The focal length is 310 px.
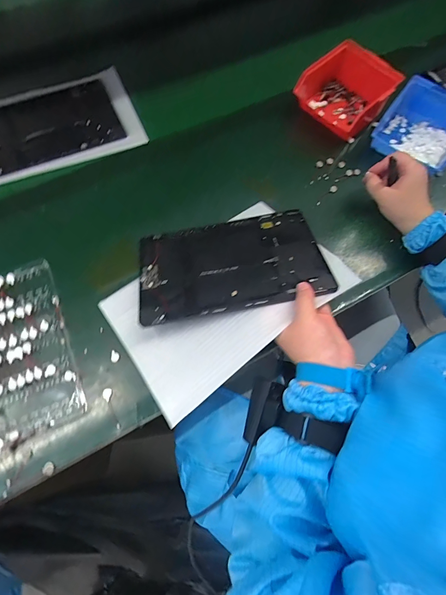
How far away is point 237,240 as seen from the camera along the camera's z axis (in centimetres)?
42.9

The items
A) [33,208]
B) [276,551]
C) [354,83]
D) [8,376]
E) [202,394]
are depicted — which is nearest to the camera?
[276,551]

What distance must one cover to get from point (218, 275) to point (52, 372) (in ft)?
0.766

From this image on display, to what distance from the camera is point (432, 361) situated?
27.2cm

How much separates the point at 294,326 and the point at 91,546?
483mm

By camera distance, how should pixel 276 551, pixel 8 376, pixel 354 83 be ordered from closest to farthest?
1. pixel 276 551
2. pixel 8 376
3. pixel 354 83

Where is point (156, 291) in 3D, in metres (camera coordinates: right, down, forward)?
(-0.084, -0.007, 0.389)

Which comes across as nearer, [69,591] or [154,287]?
[154,287]

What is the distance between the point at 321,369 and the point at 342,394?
0.029 meters

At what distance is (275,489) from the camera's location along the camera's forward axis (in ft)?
0.889

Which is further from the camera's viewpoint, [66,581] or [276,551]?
[66,581]

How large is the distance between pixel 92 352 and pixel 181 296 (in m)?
0.134

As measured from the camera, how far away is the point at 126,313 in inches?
15.73

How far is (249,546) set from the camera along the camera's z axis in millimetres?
268

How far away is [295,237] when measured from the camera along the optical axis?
424mm

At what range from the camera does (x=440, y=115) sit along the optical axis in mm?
489

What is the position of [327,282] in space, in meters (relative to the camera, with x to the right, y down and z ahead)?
(0.125, -0.018, 0.366)

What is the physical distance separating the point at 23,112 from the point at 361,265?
24.83 inches

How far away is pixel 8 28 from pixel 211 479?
132.5 centimetres

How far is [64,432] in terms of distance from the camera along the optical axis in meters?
0.361

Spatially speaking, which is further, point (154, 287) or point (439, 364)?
point (154, 287)

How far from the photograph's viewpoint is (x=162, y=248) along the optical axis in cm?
43.3

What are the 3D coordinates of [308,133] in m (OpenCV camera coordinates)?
(0.158, -0.301, 0.566)
